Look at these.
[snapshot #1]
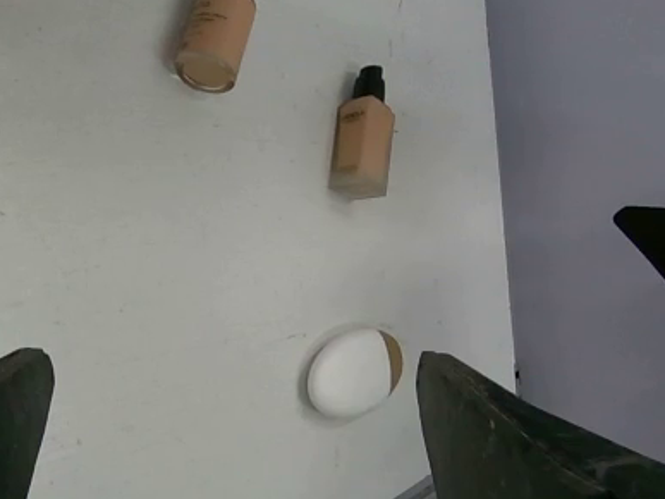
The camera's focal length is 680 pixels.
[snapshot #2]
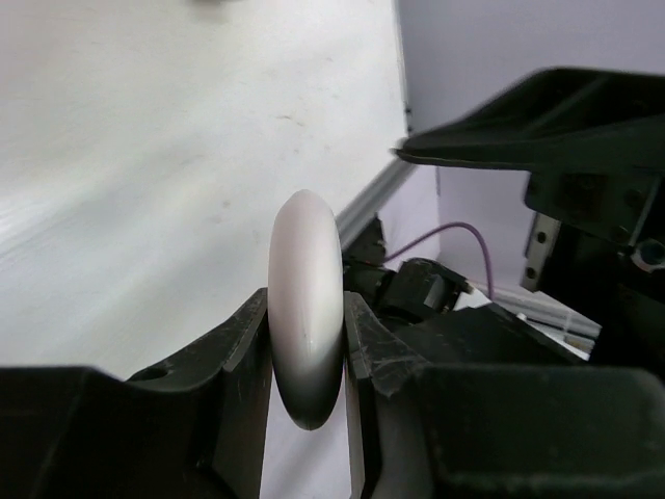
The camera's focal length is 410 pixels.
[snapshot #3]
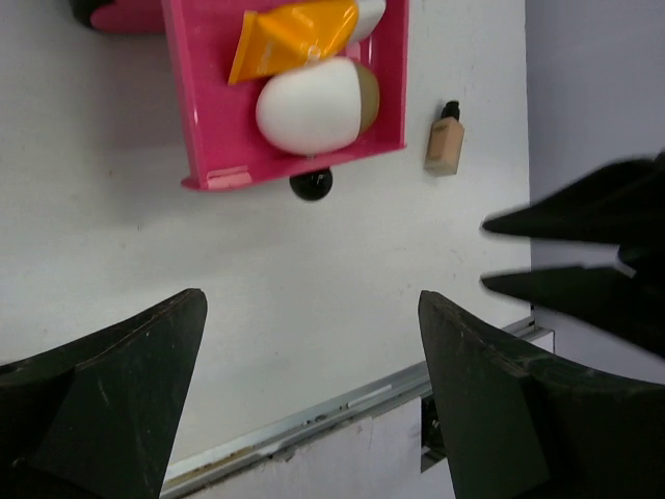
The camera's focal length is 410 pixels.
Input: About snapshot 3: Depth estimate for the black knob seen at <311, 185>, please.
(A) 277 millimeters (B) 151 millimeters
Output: A
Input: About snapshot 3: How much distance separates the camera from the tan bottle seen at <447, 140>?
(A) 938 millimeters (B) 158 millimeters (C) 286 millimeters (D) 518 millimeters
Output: D
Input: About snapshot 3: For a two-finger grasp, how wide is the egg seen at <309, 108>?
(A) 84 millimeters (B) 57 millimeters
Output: B
